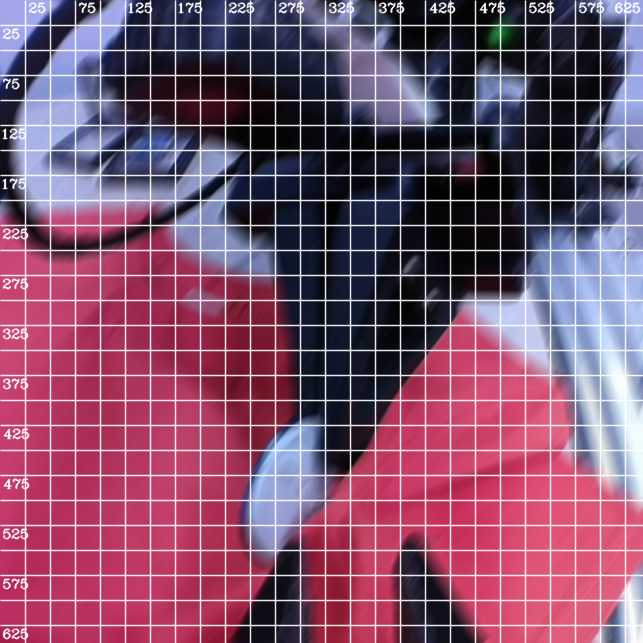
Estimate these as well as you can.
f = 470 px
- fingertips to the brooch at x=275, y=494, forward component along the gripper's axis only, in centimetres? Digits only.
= 2.1
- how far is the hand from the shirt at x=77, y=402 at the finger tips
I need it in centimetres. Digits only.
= 18.5
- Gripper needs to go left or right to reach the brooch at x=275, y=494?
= left
